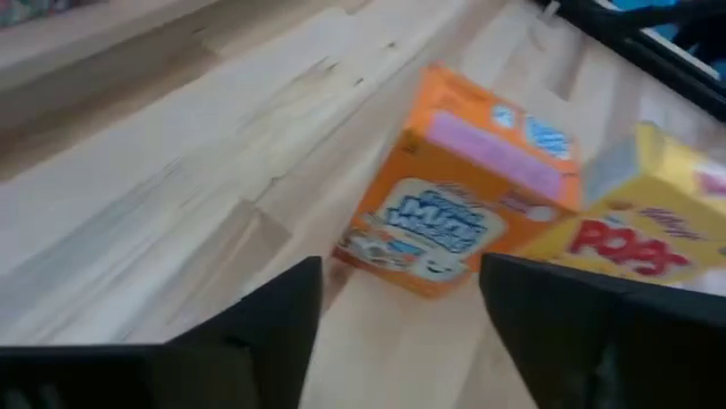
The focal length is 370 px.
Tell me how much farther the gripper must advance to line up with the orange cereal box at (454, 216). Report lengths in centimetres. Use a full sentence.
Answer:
Measured along the approach axis, the fingertips are short of the orange cereal box at (454, 216) by 6.4 centimetres.
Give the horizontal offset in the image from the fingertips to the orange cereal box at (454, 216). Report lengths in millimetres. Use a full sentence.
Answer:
Seen from the wrist camera, the orange cereal box at (454, 216) is offset from the fingertips by 31 millimetres to the right.
